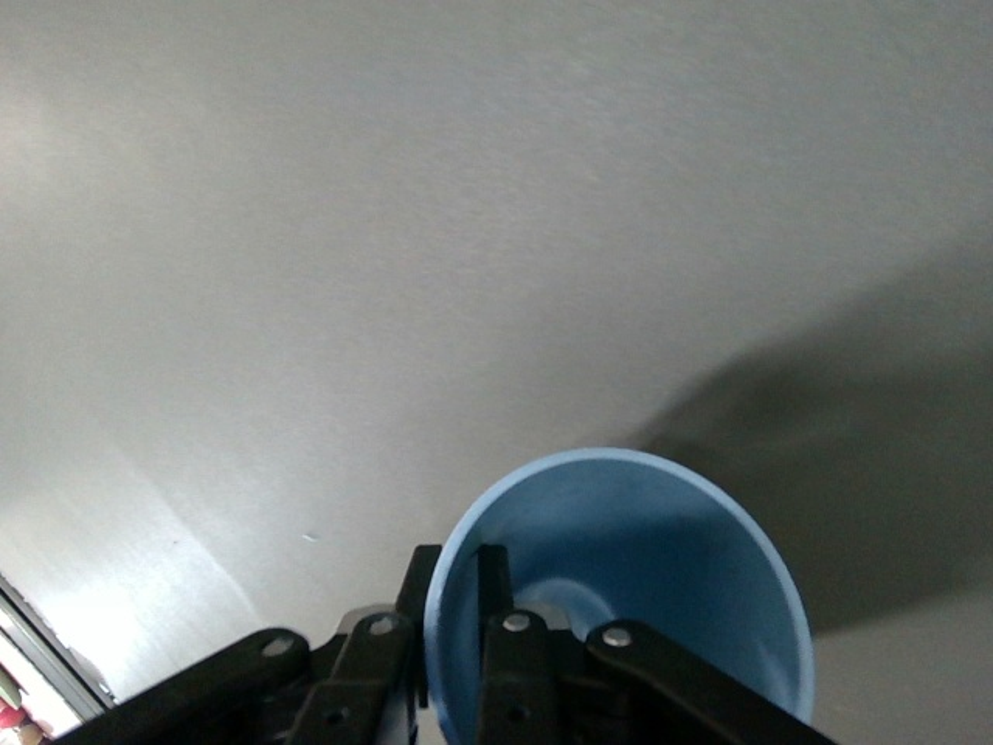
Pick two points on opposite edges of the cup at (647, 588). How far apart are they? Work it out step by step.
Actual span ≈ 8.3 cm
Endpoints: (428, 603), (792, 579)
Apparent span = √((792 − 428)² + (603 − 579)²) = 365 px
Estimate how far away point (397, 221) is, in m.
0.19
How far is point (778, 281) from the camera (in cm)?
13.9
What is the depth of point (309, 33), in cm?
17.6
